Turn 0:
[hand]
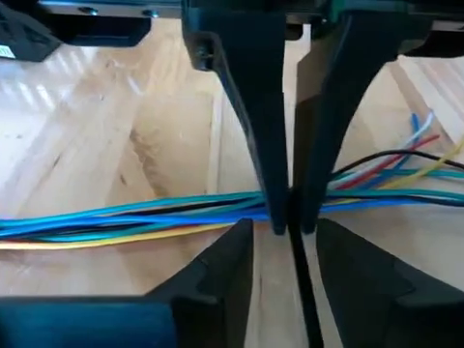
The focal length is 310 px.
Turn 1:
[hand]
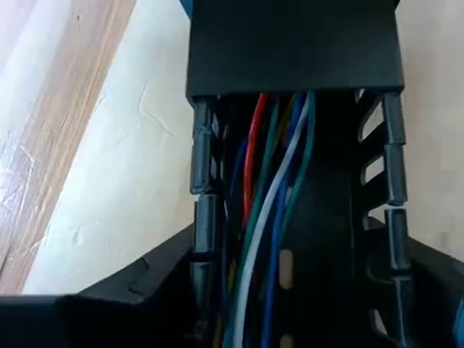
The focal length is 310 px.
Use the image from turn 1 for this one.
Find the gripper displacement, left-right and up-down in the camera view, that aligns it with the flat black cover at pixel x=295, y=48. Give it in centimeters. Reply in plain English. Move the gripper 0.0 cm to the right and 5.9 cm up.
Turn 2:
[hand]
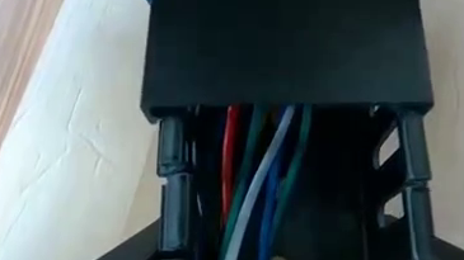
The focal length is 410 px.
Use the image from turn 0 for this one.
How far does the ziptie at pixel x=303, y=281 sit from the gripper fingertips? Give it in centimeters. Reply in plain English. About 2.9 cm.
